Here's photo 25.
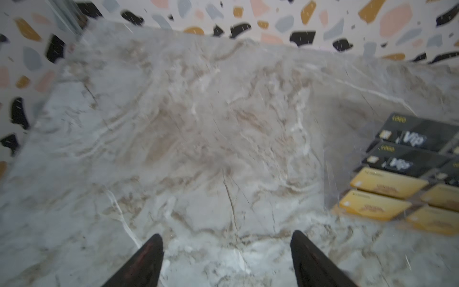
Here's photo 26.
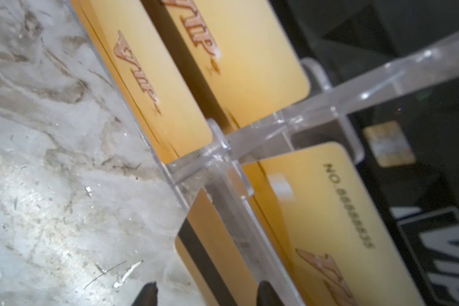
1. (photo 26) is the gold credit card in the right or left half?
left
